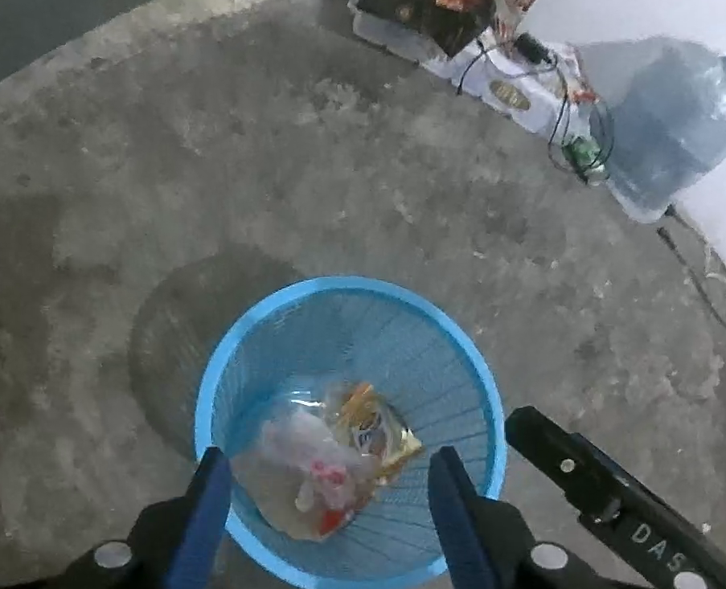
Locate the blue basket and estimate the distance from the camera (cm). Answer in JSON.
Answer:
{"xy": [244, 349], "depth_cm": 37.6}

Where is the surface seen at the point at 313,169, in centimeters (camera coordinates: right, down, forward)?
(-7.1, -18.8, 72.7)

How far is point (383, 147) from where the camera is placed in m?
0.798

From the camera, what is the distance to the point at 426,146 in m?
0.834

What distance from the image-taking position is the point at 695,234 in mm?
1105

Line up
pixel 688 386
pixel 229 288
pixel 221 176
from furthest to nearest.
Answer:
pixel 688 386 > pixel 221 176 > pixel 229 288

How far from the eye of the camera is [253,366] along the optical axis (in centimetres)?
43.2

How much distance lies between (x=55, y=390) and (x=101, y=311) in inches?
4.38

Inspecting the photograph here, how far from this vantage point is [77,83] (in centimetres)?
65.7

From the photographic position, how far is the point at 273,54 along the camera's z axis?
32.20 inches

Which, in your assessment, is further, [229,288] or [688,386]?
[688,386]

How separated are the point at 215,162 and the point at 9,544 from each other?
567 mm

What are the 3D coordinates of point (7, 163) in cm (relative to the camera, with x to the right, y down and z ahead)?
(-50.0, -20.4, 56.0)

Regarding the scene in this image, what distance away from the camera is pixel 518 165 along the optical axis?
2.978 feet

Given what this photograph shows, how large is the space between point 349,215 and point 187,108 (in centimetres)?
30.6

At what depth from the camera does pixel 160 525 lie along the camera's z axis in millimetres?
80

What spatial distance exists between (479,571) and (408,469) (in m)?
0.434
